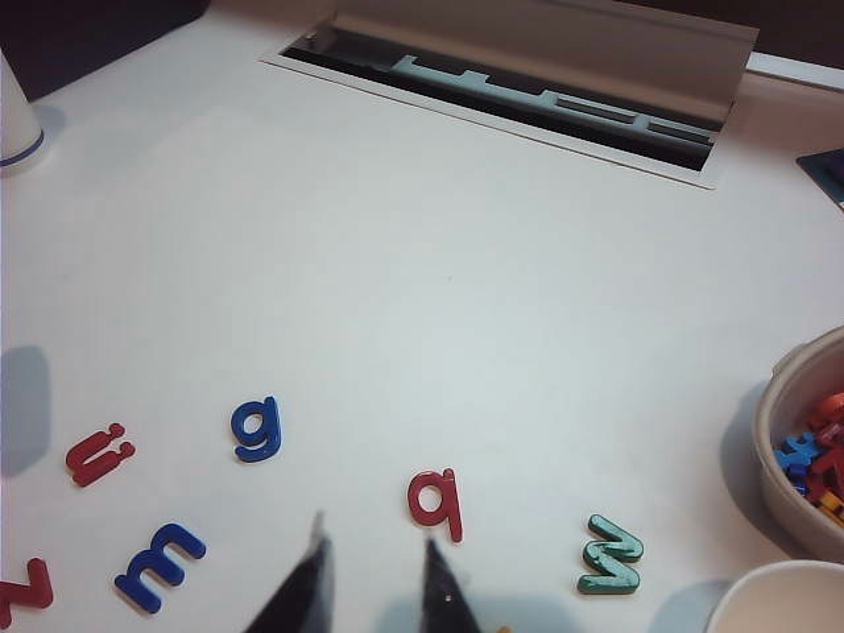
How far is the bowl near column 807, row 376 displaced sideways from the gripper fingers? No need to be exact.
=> right 7 inches
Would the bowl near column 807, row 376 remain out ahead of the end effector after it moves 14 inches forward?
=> no
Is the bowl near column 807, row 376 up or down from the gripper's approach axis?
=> down
